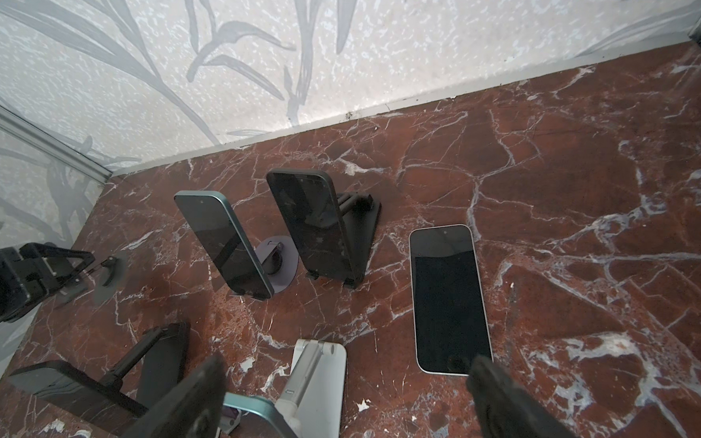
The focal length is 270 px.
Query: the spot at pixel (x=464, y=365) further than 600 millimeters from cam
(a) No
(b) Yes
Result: a
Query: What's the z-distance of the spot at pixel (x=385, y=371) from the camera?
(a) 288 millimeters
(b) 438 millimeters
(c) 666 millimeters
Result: a
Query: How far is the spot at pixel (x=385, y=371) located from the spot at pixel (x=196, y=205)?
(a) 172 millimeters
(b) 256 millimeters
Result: b
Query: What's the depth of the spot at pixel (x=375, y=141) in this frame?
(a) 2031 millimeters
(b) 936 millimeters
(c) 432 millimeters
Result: c
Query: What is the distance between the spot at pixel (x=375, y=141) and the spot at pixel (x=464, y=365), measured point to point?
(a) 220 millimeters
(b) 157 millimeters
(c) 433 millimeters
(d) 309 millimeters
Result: d
